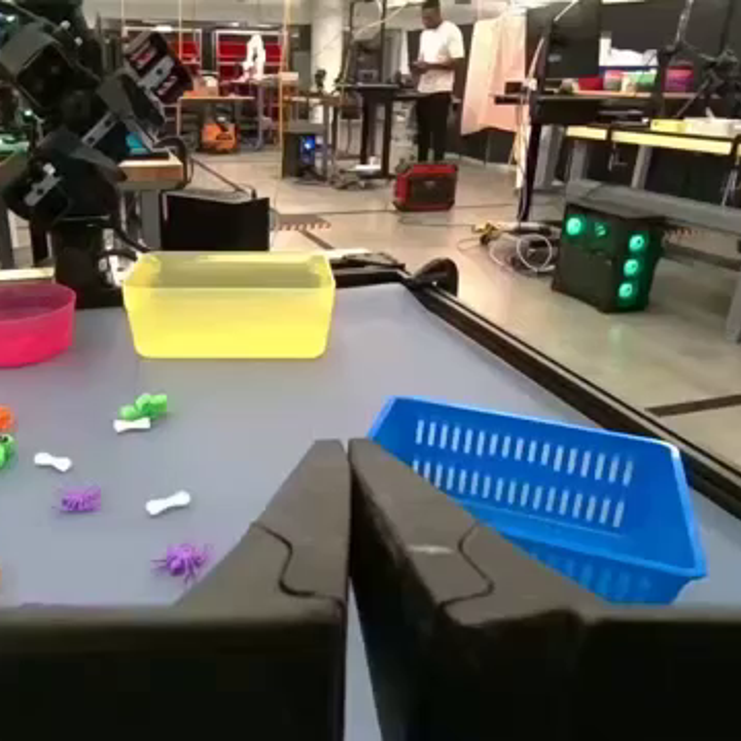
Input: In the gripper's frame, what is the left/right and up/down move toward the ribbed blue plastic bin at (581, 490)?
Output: right 15.4 cm, down 13.3 cm
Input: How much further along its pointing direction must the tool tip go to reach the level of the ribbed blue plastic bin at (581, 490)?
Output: 22.3 cm
